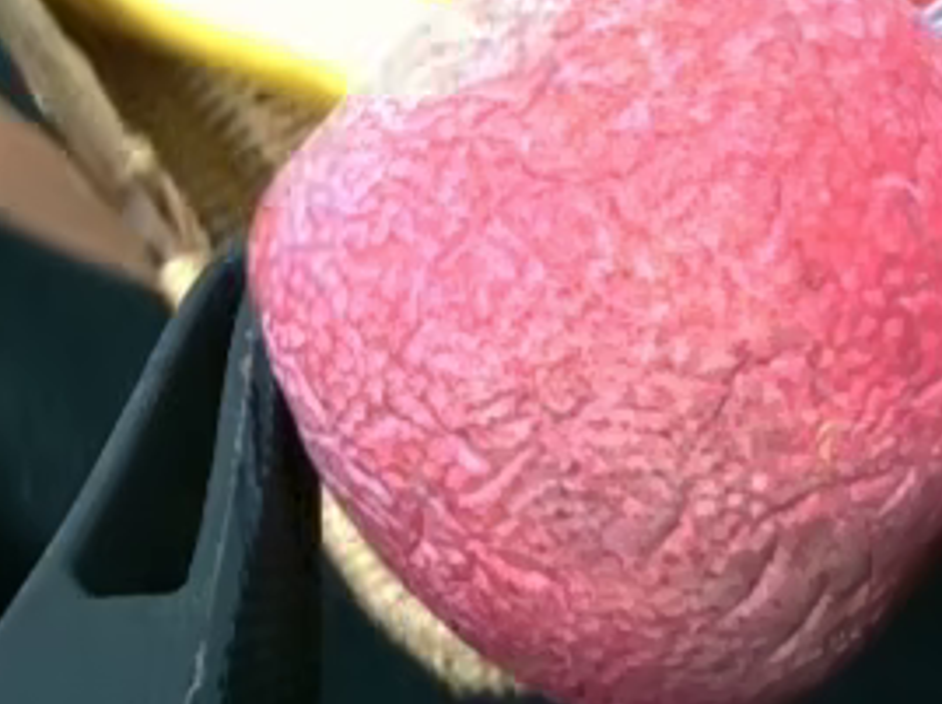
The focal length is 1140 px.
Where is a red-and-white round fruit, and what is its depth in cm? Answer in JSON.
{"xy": [653, 253], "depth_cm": 8.1}
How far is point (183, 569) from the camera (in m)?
0.087
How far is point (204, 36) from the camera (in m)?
0.233
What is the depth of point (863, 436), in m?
0.083
